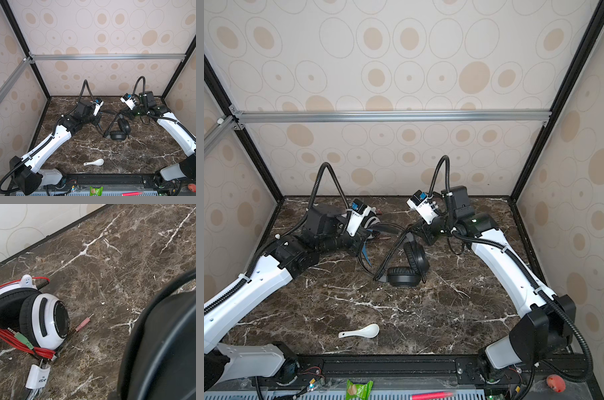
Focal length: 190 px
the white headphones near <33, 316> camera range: 33.1cm
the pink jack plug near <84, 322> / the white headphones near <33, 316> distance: 11.3cm
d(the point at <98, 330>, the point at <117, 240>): 23.7cm
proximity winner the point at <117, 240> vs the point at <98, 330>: the point at <98, 330>
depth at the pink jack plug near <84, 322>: 41.2cm
